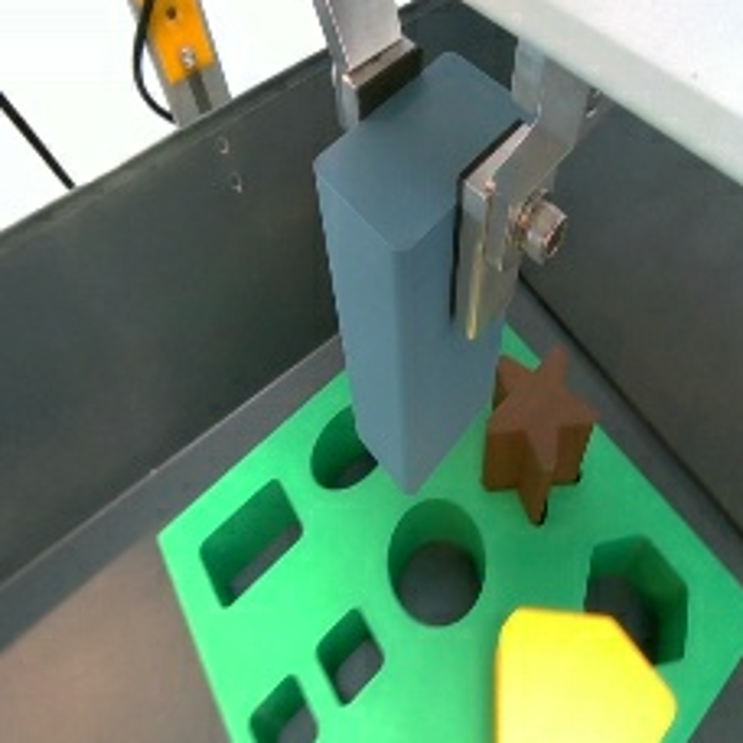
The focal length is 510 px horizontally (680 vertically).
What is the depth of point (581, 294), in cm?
37.9
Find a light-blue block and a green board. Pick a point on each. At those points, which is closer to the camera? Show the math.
Light-blue block: at (389, 187), depth ≈ 11.3 cm
Green board: at (278, 643), depth ≈ 25.9 cm
Compare the depths: 11.3 < 25.9
Closer: light-blue block
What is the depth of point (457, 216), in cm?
11.4
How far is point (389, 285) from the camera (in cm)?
11.5
